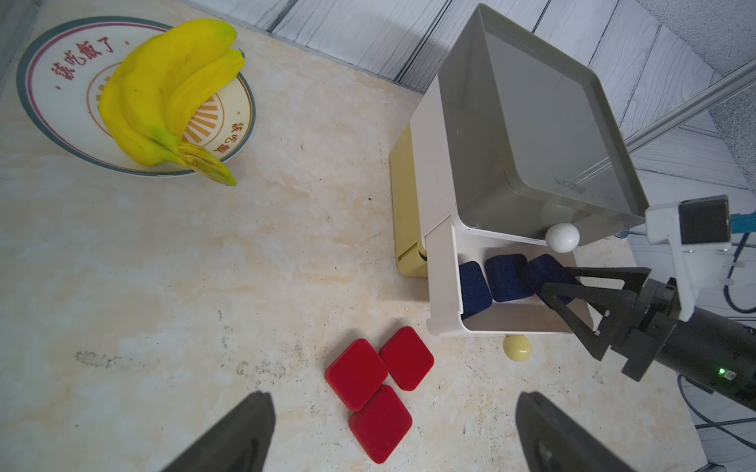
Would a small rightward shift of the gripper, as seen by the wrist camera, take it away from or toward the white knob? toward
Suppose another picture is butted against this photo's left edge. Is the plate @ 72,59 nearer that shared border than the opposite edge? yes
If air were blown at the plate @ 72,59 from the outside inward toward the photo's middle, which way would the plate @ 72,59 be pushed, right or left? right
